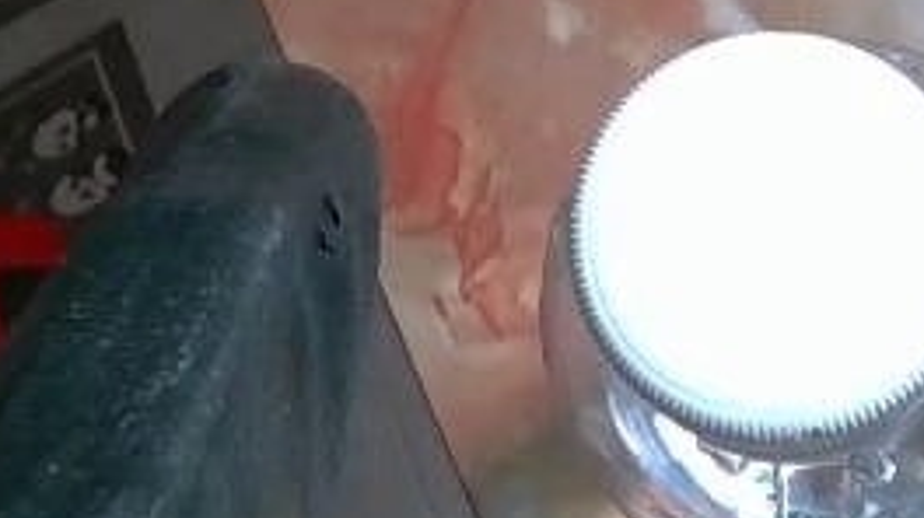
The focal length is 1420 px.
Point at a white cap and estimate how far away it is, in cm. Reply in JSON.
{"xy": [778, 218], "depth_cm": 9.3}
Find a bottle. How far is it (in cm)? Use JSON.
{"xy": [824, 281], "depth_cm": 9.1}
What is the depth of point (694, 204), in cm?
9.5
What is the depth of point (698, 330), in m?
0.092
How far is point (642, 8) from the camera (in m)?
0.250
